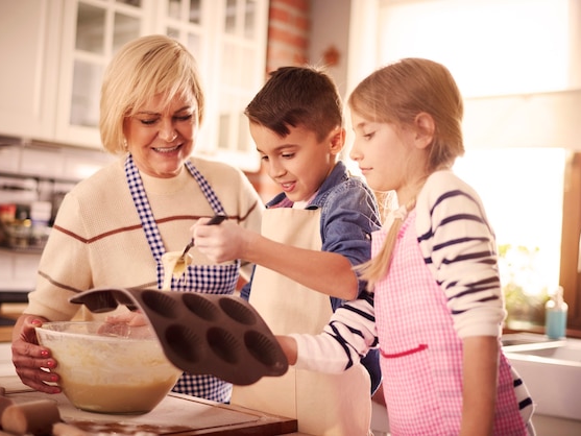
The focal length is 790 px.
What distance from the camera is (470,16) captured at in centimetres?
360

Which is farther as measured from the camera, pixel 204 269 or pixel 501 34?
pixel 501 34

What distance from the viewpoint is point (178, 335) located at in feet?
3.53

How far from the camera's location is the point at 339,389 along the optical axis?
143 cm

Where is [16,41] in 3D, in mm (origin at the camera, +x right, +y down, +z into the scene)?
(-986, -635, 2833)

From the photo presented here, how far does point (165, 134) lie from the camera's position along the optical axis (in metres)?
1.72

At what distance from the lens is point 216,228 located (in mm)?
1259

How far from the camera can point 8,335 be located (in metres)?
2.72

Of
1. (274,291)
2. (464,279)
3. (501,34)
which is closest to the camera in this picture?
(464,279)

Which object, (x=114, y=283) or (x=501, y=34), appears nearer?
(x=114, y=283)

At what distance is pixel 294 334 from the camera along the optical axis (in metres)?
1.35

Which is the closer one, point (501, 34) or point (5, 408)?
point (5, 408)

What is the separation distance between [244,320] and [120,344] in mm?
226

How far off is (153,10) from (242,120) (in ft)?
2.19

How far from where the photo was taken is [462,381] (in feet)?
3.69

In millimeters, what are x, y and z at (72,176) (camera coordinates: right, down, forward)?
(-939, -178, 3400)

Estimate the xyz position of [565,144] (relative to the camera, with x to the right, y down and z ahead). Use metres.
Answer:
(1.14, -0.30, 3.27)

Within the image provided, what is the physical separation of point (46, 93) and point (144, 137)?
1.34 metres

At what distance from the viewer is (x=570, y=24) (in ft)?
10.9

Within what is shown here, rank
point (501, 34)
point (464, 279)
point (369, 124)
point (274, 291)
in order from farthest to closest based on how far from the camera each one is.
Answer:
point (501, 34), point (274, 291), point (369, 124), point (464, 279)

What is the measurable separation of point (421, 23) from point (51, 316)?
2.62 metres

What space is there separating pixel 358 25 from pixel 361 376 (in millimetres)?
2743

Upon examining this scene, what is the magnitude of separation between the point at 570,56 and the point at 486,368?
2578mm
